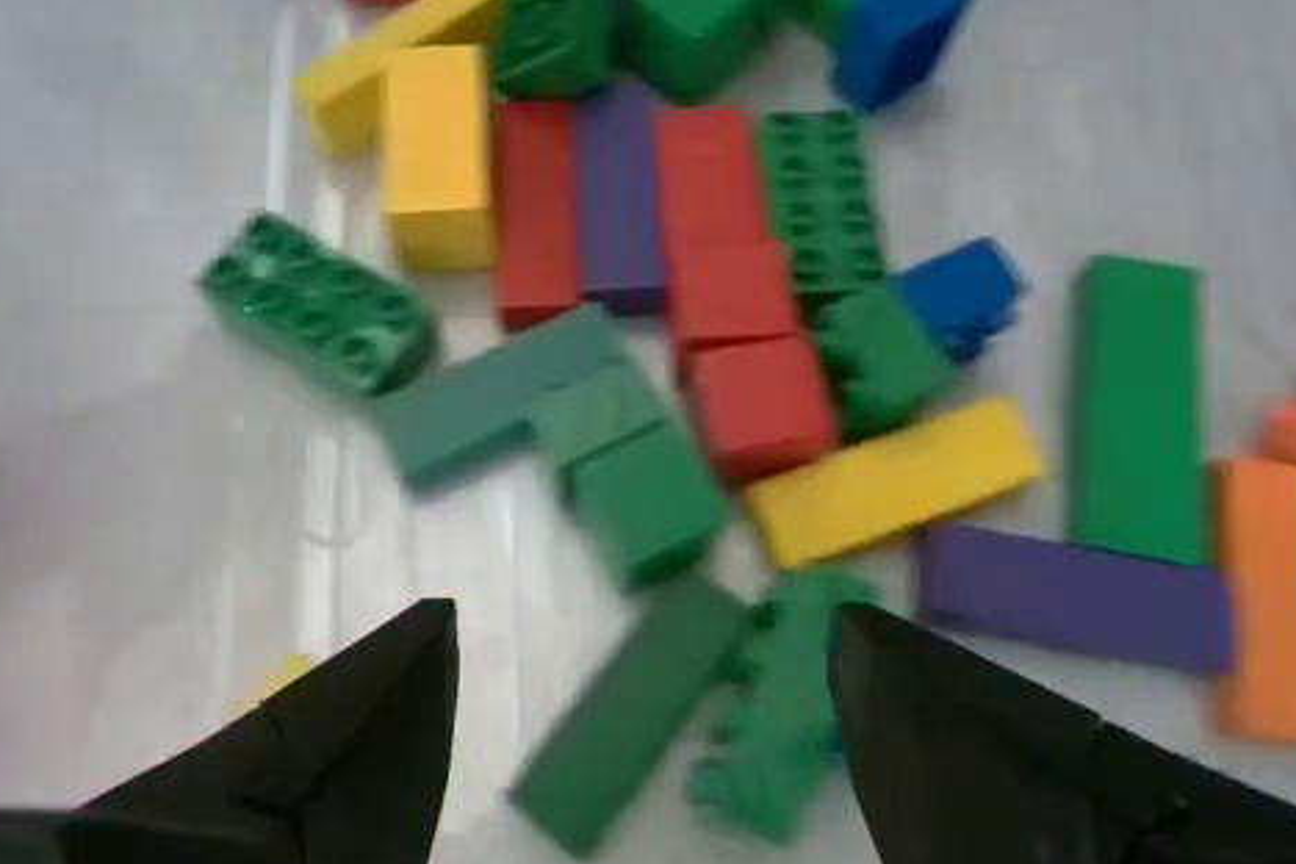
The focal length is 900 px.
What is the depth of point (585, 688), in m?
0.222
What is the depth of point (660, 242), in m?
0.263
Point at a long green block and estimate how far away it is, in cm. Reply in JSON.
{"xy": [1136, 477], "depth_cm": 23.4}
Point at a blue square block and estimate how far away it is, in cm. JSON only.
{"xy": [909, 48], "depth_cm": 27.5}
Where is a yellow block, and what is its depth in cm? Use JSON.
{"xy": [884, 486], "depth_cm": 23.3}
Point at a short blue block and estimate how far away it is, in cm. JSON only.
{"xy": [959, 289], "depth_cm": 23.7}
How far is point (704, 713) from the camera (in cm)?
22.9
